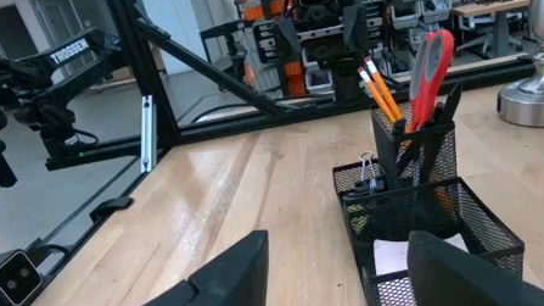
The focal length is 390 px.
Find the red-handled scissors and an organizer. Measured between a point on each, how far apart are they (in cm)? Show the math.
Red-handled scissors: pixel (437, 46), depth ≈ 35.0 cm
Organizer: pixel (439, 207), depth ≈ 34.7 cm
Gap in the image plane ≈ 14.4 cm
Depth gap = 35.0 - 34.7 = 0.3 cm
Distance = √(gap in the image plane² + depth gap²) = √(14.4² + 0.3²) = 14.4 cm
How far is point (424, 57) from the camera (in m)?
0.36
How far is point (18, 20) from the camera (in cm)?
432.4
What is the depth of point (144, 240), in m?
0.47
